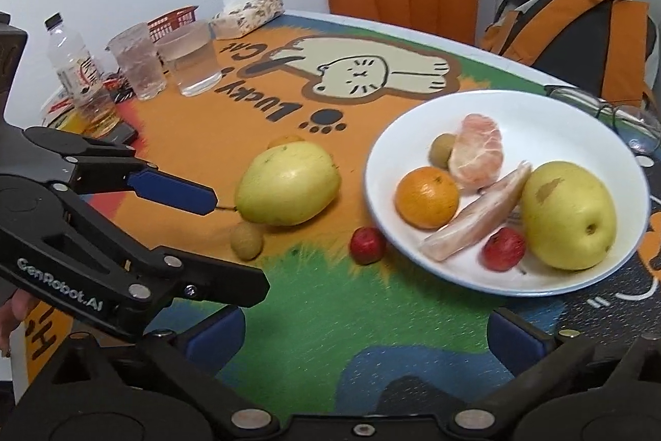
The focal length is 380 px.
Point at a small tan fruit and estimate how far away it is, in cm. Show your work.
Position in the image: (246, 240)
Edge pixels: (230, 234), (262, 250)
Apparent size = √((262 − 230)² + (250 − 234)²) = 36 px
Actual size ≈ 2.7 cm
Depth = focal length × actual size ÷ apparent size = 380 × 2.7 ÷ 36 = 28.5 cm
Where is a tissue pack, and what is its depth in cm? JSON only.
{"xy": [249, 14], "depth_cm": 66.2}
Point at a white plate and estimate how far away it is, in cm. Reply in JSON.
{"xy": [557, 121], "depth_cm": 28.5}
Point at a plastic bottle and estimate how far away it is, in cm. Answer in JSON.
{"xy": [70, 57], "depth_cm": 41.4}
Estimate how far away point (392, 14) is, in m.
1.072
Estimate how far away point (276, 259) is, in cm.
27.6
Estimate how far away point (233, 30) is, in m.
0.664
